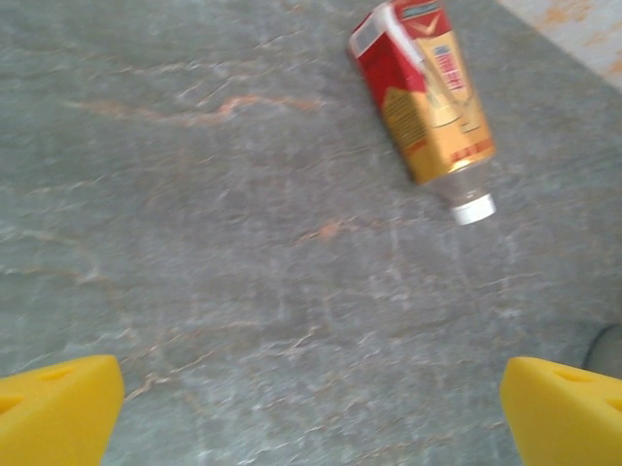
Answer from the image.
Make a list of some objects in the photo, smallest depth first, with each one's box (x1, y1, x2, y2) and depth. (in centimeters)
red and gold bottle: [349, 0, 496, 224], 27.9 cm
gray cylindrical object: [583, 324, 622, 380], 39.2 cm

